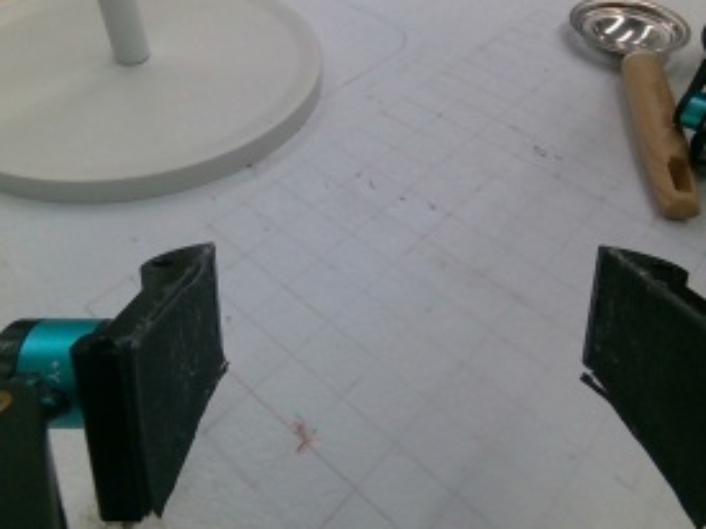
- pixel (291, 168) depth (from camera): 10.4 in
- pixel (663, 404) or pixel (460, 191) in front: pixel (663, 404)
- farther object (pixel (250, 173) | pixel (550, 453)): pixel (250, 173)
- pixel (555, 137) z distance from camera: 11.4 in
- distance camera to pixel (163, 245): 9.1 in
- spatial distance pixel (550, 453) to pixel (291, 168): 6.5 in
